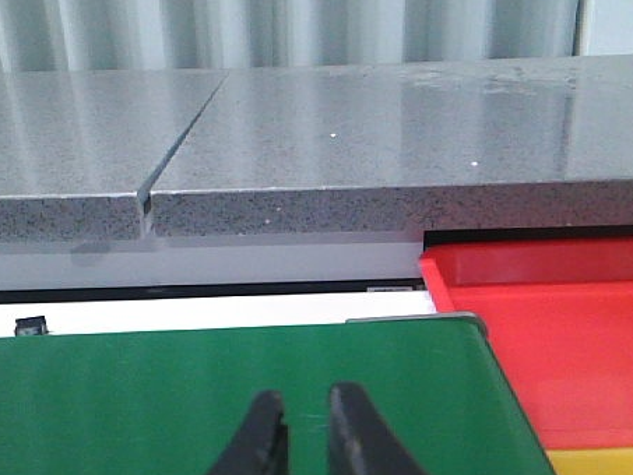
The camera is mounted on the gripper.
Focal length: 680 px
If I'm looking through this camera, how far away is the surface at (x=151, y=187)?
A) 0.32 m
B) 0.55 m
C) 0.94 m
B)
Tell me how far into the scene the surface at (x=189, y=365) sits, measured from the camera.
A) 0.66 m
B) 0.35 m
B)
Could you estimate how far the surface at (x=330, y=370) is from the camera?
A) 0.34 m
B) 0.05 m
C) 0.18 m
D) 0.09 m
A)
delta depth the surface at (x=148, y=401) vs the surface at (x=393, y=442)?
A) 0.12 m
B) 0.07 m
C) 0.23 m
C)
Tell me if the surface at (x=189, y=42) is beyond 0.5 m from the camera.
A) Yes
B) No
A)
Estimate the distance between the camera and the surface at (x=621, y=171).
A) 0.52 m
B) 0.26 m
C) 0.13 m
D) 1.05 m
A)
I'd like to know the distance between the surface at (x=148, y=401) and the surface at (x=393, y=442).
A) 0.15 m
B) 0.25 m
B)
